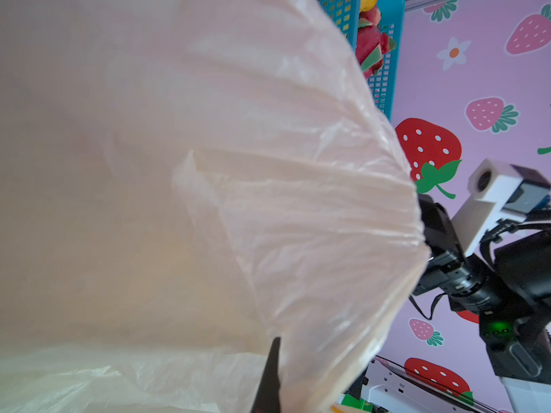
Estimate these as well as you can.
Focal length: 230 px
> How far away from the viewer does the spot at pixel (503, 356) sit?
About 24.0 centimeters.
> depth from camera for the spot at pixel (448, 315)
Close to 63.0 centimeters.
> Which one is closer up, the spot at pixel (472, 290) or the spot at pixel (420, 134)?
The nearer one is the spot at pixel (472, 290).
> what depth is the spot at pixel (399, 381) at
Depth: 43.3 centimeters.
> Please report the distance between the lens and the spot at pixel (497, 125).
Approximately 51.2 centimeters.
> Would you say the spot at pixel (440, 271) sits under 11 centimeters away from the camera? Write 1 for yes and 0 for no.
0
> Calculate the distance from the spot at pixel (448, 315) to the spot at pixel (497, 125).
Around 48.4 centimeters.
